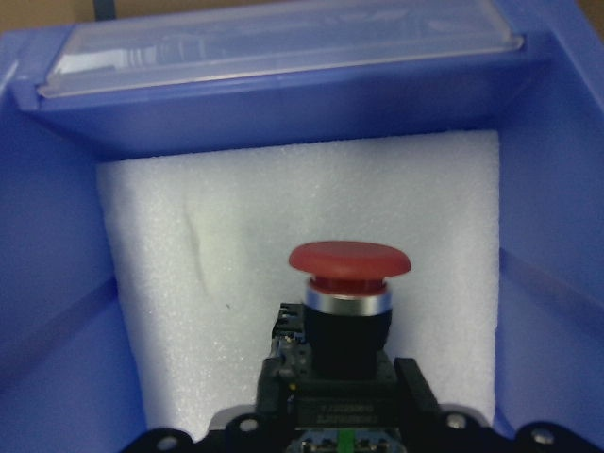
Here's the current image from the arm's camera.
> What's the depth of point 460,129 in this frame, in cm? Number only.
18.2
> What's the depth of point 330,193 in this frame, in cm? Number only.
18.7
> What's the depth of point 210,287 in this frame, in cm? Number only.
19.5
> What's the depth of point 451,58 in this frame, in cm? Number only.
14.2
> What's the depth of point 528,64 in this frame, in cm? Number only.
14.1
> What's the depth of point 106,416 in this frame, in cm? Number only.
18.3
